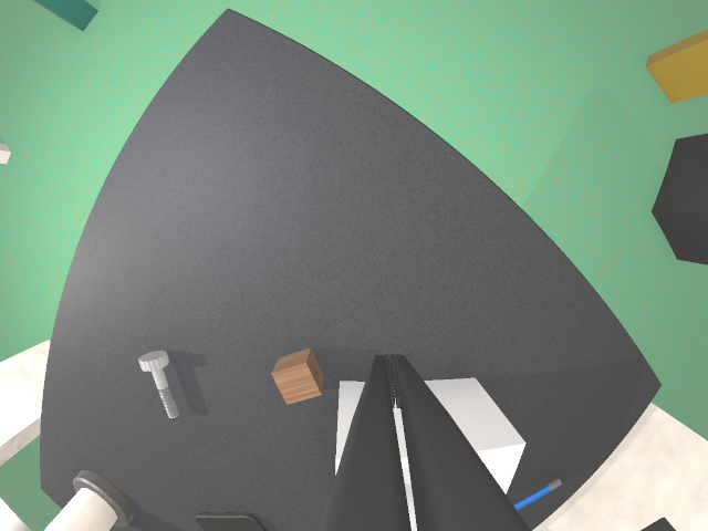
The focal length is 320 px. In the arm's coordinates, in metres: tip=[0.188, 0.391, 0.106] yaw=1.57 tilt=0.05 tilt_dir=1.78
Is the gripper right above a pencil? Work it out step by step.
Pencil: pixel (538, 493)
Spot straight below the gripper: (373, 306)
Gap right in the picture ≈ 0.184 m
Gap up in the picture ≈ -0.217 m
Picture right, in the arm's axes = (cos(yaw), sin(yaw)) = (cos(1.57), sin(1.57)) = (0.001, 1.000)
Picture up, in the arm's axes = (-sin(yaw), cos(yaw)) = (-1.000, 0.001)
Move = gap right · picture right + gap up · picture up = 0.184 · (0.001, 1.000) + (-0.217) · (-1.000, 0.001) = (0.217, 0.184) m
New position = tip + move = (0.188, 0.391) + (0.217, 0.184) = (0.405, 0.575) m
Length of the move = √(0.217² + 0.184²) = 0.285 m
Lined up (within 0.02 m)? 0.285 ≥ 0.02, so no
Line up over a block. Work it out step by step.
Block: pixel (299, 376)
Spot straight below the gripper: (373, 306)
Gap right in the picture ≈ -0.048 m
Gap up in the picture ≈ -0.039 m
Picture right, in the arm's axes = (cos(yaw), sin(yaw)) = (cos(1.57), sin(1.57)) = (0.001, 1.000)
Picture up, in the arm's axes = (-sin(yaw), cos(yaw)) = (-1.000, 0.001)
Move = gap right · picture right + gap up · picture up = -0.048 · (0.001, 1.000) + (-0.039) · (-1.000, 0.001) = (0.039, -0.048) m
New position = tip + move = (0.188, 0.391) + (0.039, -0.048) = (0.227, 0.343) m
Length of the move = √(0.039² + (-0.048)²) = 0.062 m
Lined up before moving (within 0.02 m)? 0.062 ≥ 0.02, so no
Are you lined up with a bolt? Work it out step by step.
Bolt: pixel (155, 366)
Spot straight below the gripper: (373, 306)
Gap right in the picture ≈ -0.158 m
Gap up in the picture ≈ -0.044 m
Picture right, in the arm's axes = (cos(yaw), sin(yaw)) = (cos(1.57), sin(1.57)) = (0.001, 1.000)
Picture up, in the arm's axes = (-sin(yaw), cos(yaw)) = (-1.000, 0.001)
Move = gap right · picture right + gap up · picture up = -0.158 · (0.001, 1.000) + (-0.044) · (-1.000, 0.001) = (0.044, -0.158) m
New position = tip + move = (0.188, 0.391) + (0.044, -0.158) = (0.232, 0.233) m
Length of the move = √(0.044² + (-0.158)²) = 0.164 m
Lined up (within 0.02 m)? 0.164 ≥ 0.02, so no
